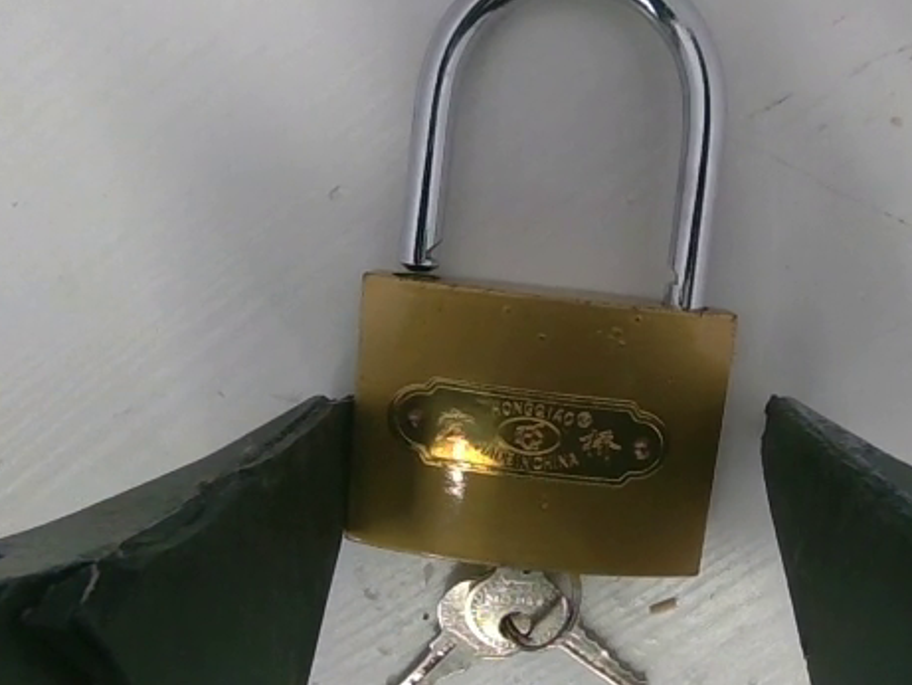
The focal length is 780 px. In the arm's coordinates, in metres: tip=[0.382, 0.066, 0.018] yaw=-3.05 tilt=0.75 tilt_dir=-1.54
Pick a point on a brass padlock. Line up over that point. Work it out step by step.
Brass padlock: pixel (537, 426)
Going straight down, the gripper lands at: (557, 414)
Offset right in the image ≈ -0.004 m
Offset up in the image ≈ 0.002 m
Image right, in the arm's axes = (cos(yaw), sin(yaw)) = (cos(-3.05), sin(-3.05)) = (-0.996, -0.091)
Image up, in the arm's axes = (-sin(yaw), cos(yaw)) = (0.091, -0.996)
Move = offset right × image right + offset up × image up = -0.004 × (-0.996, -0.091) + 0.002 × (0.091, -0.996) = (0.004, -0.002) m
Goal = tip + move = (0.382, 0.066) + (0.004, -0.002) = (0.386, 0.064) m
Distance to move = √(0.004² + (-0.002)²) = 0.004 m
Lined up before moving (within 0.02 m)? 0.004 < 0.02, so yes
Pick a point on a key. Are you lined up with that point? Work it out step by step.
Key: pixel (457, 648)
Going straight down, the gripper lands at: (557, 414)
Offset right in the image ≈ -0.021 m
Offset up in the image ≈ -0.050 m
Image right, in the arm's axes = (cos(yaw), sin(yaw)) = (cos(-3.05), sin(-3.05)) = (-0.996, -0.091)
Image up, in the arm's axes = (-sin(yaw), cos(yaw)) = (0.091, -0.996)
Move = offset right × image right + offset up × image up = -0.021 × (-0.996, -0.091) + (-0.050) × (0.091, -0.996) = (0.016, 0.052) m
Goal = tip + move = (0.382, 0.066) + (0.016, 0.052) = (0.398, 0.118) m
Distance to move = √(0.016² + 0.052²) = 0.054 m
Lined up (within 0.02 m)? 0.054 ≥ 0.02, so no
